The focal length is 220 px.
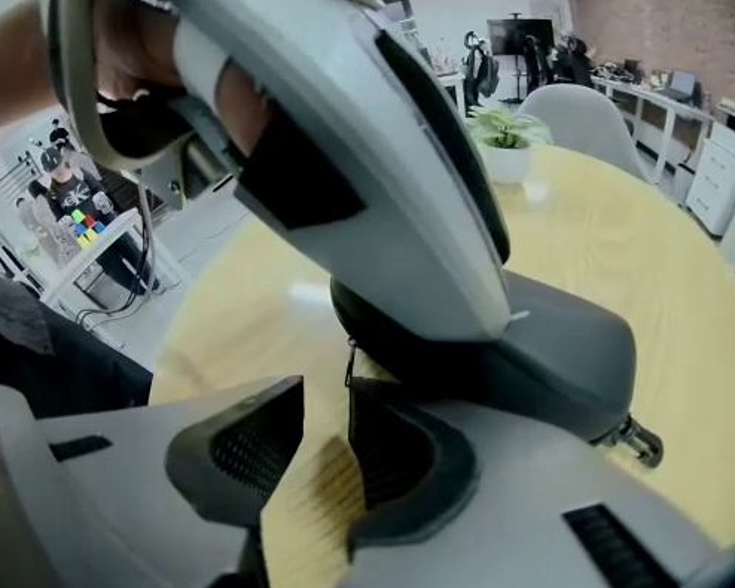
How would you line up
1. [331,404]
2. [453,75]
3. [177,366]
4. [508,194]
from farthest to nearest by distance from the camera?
[453,75] → [508,194] → [177,366] → [331,404]

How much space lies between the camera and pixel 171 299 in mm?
1514

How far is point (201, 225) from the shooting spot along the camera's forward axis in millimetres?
2367

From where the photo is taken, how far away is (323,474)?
11.3 cm

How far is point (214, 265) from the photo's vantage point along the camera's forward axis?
0.284 m

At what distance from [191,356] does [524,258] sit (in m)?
0.322

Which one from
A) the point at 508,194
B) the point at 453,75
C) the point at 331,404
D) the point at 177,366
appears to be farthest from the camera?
the point at 453,75

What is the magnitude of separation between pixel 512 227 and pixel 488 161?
79mm

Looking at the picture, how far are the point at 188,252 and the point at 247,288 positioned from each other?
8.410 ft

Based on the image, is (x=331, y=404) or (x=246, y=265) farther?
(x=246, y=265)

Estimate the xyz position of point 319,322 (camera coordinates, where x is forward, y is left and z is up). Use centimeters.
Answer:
(18.4, 4.0, -2.4)

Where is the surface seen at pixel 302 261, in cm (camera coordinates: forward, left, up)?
(24.3, 7.2, 3.6)

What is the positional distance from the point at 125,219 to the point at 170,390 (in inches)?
58.67

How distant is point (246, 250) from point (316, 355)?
21.2 cm

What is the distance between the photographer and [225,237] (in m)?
2.007

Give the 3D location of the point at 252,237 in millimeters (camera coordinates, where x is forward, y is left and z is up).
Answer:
(311, 178, 86)

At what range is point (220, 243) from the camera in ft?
6.404

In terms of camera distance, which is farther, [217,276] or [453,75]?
[453,75]

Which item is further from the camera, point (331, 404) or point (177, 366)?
point (177, 366)

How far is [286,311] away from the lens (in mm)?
198

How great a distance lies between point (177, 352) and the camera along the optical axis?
0.189 metres

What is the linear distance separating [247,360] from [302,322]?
0.058 meters

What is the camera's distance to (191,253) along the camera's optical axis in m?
1.931
